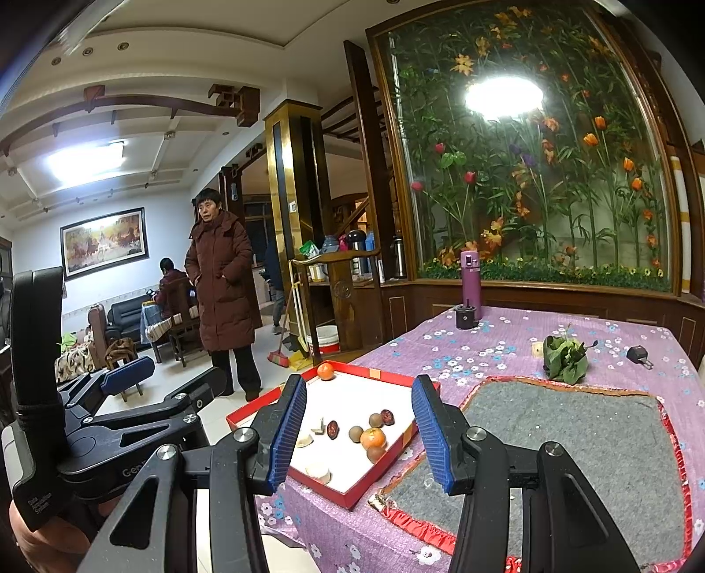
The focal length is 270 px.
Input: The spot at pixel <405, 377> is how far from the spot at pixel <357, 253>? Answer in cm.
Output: 98.7 centimeters
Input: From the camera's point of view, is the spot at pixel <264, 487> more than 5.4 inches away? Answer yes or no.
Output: no
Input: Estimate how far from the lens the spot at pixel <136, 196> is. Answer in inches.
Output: 136.2 inches
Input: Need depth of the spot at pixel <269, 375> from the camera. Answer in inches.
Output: 90.8 inches
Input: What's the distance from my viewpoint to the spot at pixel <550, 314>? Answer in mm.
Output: 740 millimeters
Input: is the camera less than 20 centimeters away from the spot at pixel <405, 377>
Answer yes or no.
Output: no
